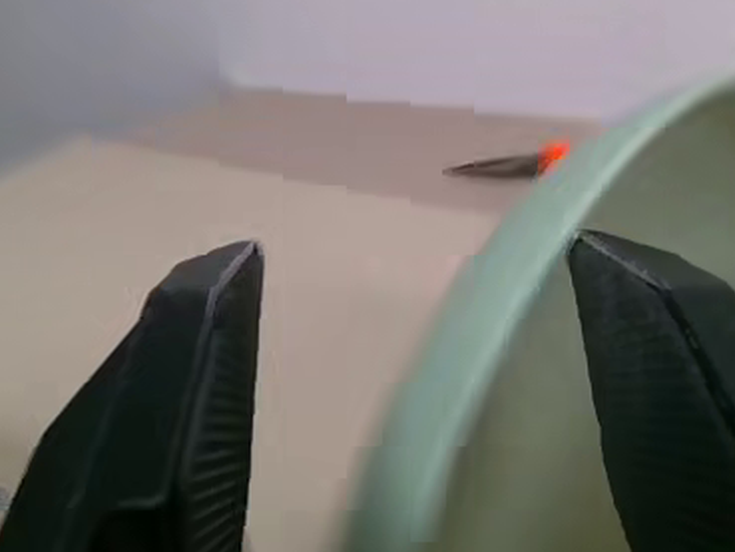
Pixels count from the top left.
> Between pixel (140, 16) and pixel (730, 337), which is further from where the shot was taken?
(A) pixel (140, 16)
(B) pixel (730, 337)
A
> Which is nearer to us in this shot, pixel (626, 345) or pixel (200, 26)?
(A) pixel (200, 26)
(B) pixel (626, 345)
B
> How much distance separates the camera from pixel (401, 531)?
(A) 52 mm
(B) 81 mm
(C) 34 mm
B
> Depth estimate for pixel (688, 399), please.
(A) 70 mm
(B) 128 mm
A
